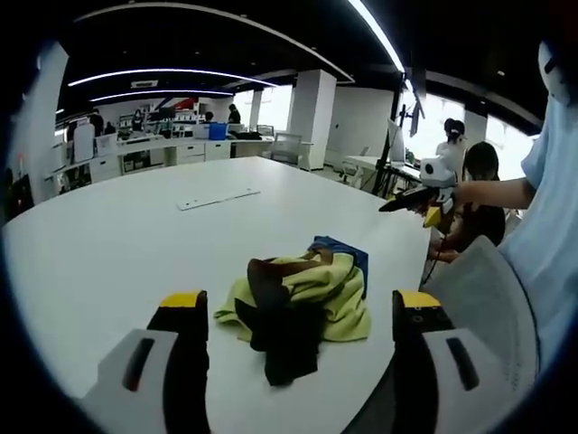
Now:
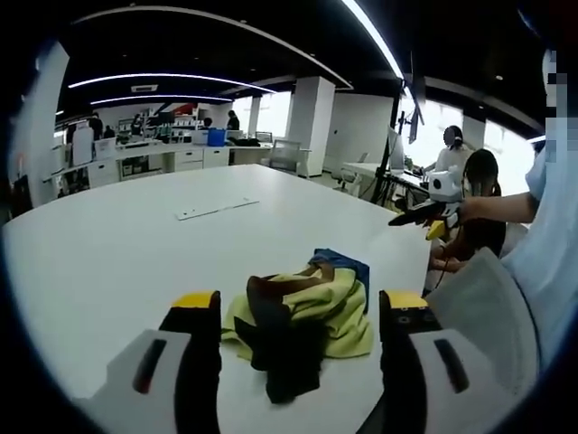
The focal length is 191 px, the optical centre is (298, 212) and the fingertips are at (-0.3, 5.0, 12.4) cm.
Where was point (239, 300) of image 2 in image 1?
[240, 282]
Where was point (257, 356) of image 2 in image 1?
[256, 338]
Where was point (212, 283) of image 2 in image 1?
[208, 277]
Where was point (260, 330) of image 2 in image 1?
[260, 311]
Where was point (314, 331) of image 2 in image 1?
[313, 314]
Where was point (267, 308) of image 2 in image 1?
[267, 290]
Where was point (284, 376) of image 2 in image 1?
[282, 358]
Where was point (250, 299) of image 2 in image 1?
[251, 281]
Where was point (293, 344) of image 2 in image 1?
[291, 325]
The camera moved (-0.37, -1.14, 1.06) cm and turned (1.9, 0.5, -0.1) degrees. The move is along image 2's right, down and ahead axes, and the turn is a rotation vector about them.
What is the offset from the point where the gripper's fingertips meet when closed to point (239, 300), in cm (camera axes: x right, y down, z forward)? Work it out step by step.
Same point in image 1: (240, 282)
Lens distortion: too large to triangulate
Depth by eye ≈ 22.2 cm
Right of the camera ≈ -7.6 cm
Down from the camera ≈ 11.4 cm
Offset = (right, down, depth) − fingertips = (-7.6, 11.4, 22.2) − (-0.3, 5.0, 12.4) = (-7.3, 6.4, 9.8) cm
Between the fingers? no
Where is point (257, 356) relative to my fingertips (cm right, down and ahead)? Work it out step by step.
Same point in image 1: (256, 338)
Lens distortion: too large to triangulate
Depth by eye ≈ 16.0 cm
Right of the camera ≈ -4.4 cm
Down from the camera ≈ 15.6 cm
Offset = (right, down, depth) − fingertips = (-4.4, 15.6, 16.0) − (-0.3, 5.0, 12.4) = (-4.1, 10.6, 3.6) cm
Between the fingers? no
